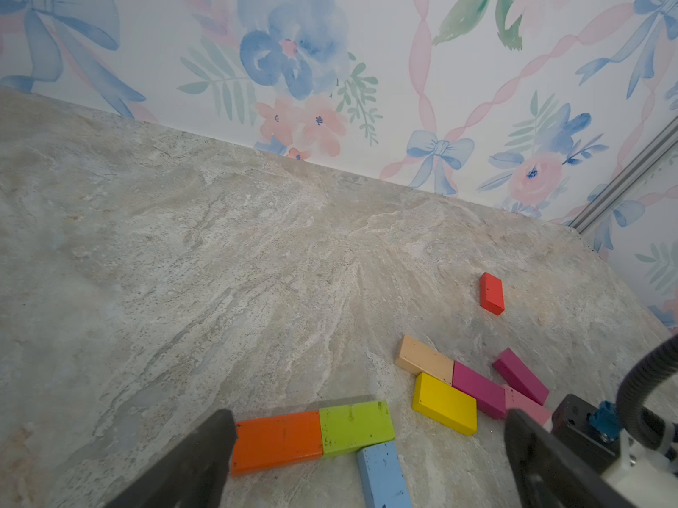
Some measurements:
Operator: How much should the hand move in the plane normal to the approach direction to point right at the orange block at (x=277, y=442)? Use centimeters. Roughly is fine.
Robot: The gripper should go 6 centimeters left and 11 centimeters down.
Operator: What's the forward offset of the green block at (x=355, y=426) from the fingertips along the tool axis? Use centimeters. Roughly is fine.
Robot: About 8 centimeters.
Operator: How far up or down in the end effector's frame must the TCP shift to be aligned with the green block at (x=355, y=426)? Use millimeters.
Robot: The up/down move of the end effector in its own frame that lines it up with the green block at (x=355, y=426) is 121 millimeters down.
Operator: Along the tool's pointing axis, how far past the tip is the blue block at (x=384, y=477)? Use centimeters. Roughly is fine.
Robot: I'd say 5 centimeters.
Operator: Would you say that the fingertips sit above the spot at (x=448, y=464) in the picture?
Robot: Yes.
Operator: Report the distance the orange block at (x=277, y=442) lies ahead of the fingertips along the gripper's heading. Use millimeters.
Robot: About 60 millimeters.
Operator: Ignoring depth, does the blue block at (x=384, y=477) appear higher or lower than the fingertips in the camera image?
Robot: The blue block at (x=384, y=477) is lower in the camera image.
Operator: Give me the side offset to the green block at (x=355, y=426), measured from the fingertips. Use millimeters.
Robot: Probably 12 millimeters left.
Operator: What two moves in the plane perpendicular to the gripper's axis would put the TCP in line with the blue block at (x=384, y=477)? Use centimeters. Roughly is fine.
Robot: The alignment correction needed for the blue block at (x=384, y=477) in the gripper's own frame is 1 centimeter right and 14 centimeters down.
